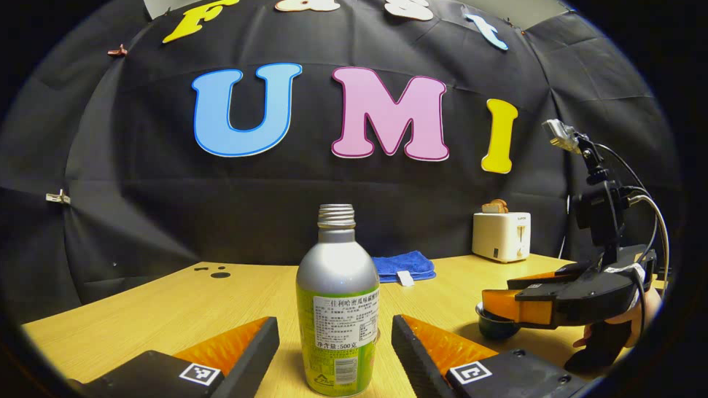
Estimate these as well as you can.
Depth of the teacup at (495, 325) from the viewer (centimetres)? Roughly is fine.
19 centimetres, roughly.
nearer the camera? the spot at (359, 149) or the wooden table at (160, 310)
The wooden table at (160, 310).
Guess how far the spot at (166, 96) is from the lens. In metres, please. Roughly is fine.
0.52 metres or so.
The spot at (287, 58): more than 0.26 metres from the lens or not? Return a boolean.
true
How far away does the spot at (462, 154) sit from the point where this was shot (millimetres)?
Roughly 660 millimetres from the viewpoint.
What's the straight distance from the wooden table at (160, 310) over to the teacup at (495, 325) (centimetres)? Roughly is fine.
approx 51 centimetres
